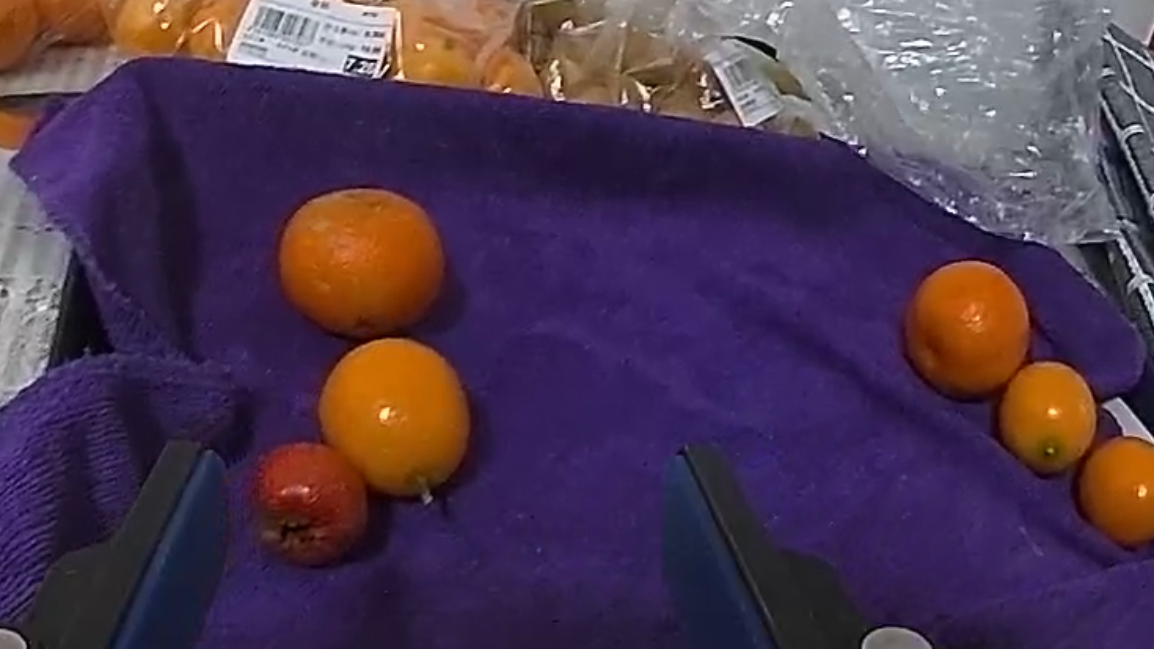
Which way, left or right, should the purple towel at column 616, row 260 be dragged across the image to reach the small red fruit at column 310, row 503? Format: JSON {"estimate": "left"}
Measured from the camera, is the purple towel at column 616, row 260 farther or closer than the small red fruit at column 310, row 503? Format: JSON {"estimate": "farther"}
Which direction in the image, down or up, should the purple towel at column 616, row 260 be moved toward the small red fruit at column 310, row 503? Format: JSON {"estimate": "down"}
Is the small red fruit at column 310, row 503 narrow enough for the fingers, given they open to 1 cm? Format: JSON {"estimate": false}
